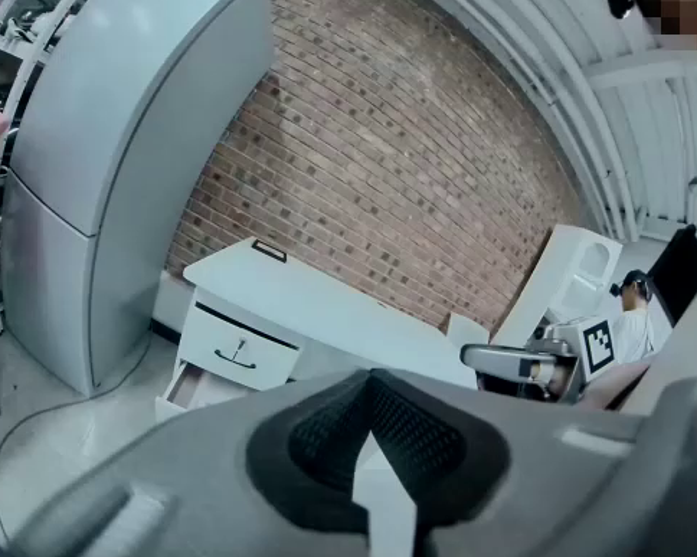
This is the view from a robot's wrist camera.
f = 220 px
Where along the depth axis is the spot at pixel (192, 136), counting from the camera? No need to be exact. Somewhere near 58 centimeters.
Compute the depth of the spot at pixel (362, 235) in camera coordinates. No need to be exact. Estimated at 106 centimeters.
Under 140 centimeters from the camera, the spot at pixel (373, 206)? yes
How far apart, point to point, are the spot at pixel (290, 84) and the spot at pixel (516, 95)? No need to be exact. About 144 centimeters apart.
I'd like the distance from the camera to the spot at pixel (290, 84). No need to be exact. Around 78 centimeters.
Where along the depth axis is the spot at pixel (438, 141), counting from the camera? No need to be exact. It's about 97 centimeters away.
